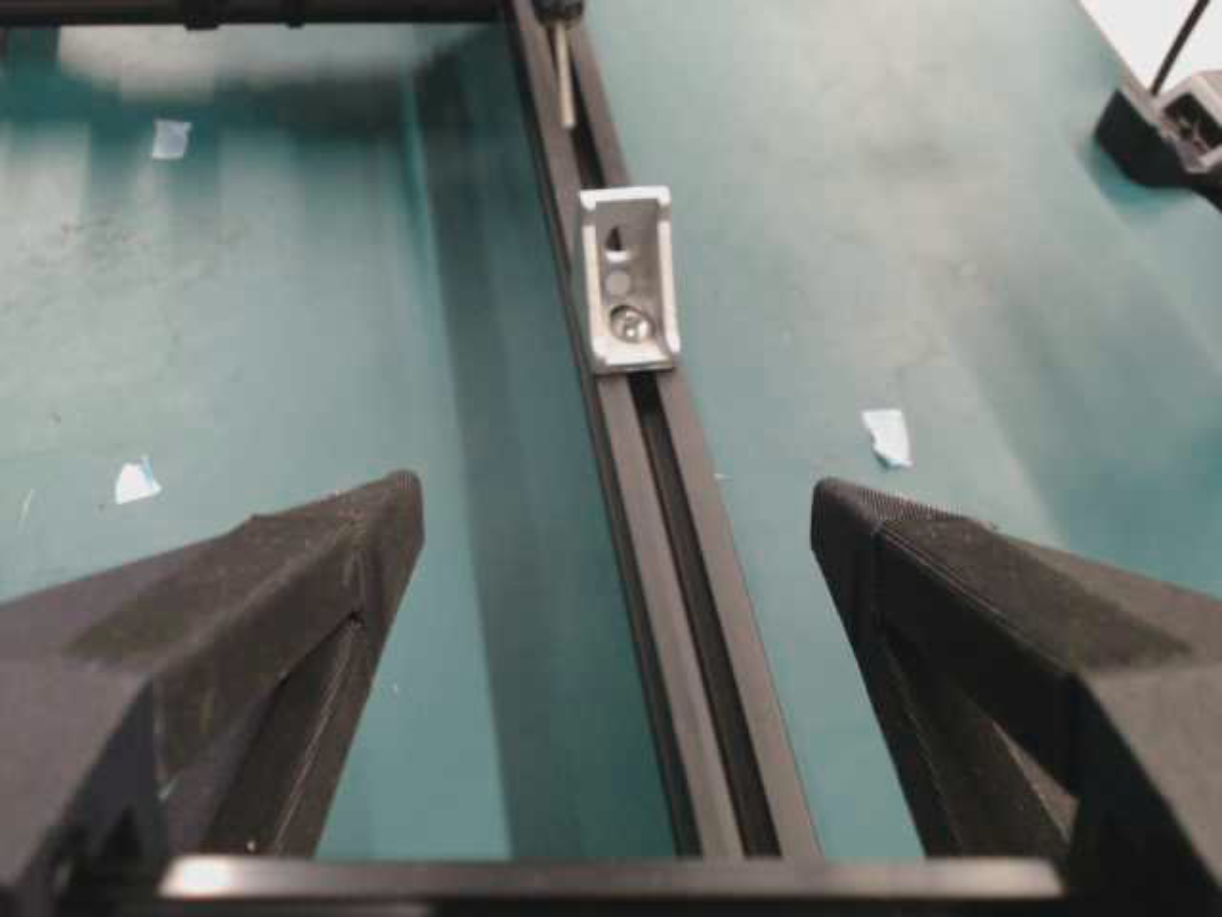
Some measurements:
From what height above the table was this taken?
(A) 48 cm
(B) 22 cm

B

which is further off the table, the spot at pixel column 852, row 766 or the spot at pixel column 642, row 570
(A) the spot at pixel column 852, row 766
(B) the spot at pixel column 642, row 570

B

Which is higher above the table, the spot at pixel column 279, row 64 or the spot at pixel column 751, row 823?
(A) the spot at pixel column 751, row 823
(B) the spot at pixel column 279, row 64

A

